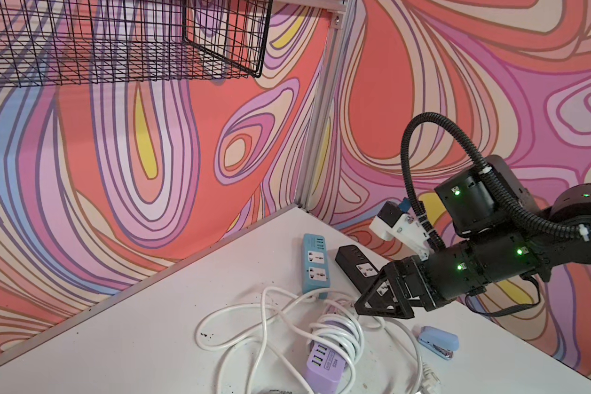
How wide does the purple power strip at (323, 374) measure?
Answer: 0.049 meters.
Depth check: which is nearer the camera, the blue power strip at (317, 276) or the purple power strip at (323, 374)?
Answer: The purple power strip.
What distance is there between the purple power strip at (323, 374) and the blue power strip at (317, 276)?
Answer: 0.234 meters.
